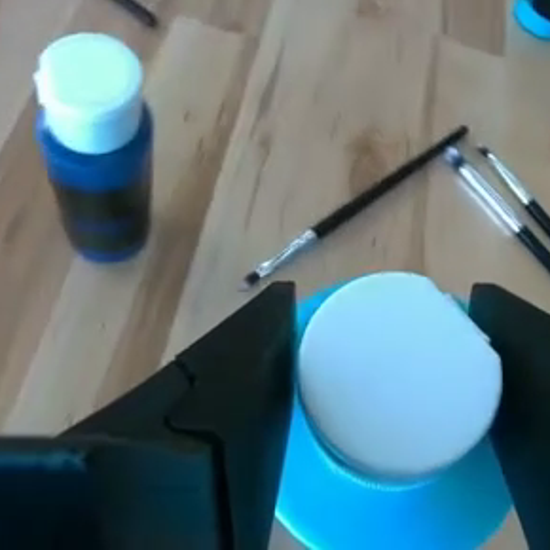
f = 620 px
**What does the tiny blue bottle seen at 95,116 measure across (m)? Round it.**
0.03

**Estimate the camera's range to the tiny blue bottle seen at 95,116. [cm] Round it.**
16

